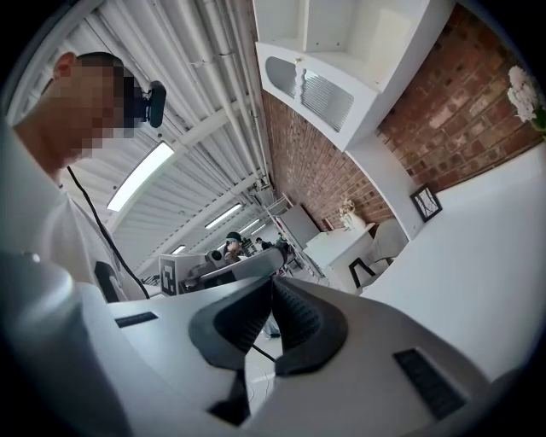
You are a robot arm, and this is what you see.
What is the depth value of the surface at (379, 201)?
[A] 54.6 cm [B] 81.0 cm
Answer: B
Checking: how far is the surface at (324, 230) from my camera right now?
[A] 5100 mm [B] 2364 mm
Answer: B
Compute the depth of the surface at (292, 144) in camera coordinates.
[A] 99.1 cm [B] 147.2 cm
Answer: B
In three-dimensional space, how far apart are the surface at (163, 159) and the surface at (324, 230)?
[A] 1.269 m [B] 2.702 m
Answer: B
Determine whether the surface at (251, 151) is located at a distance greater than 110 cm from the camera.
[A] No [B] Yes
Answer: B
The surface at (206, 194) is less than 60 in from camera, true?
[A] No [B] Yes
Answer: A
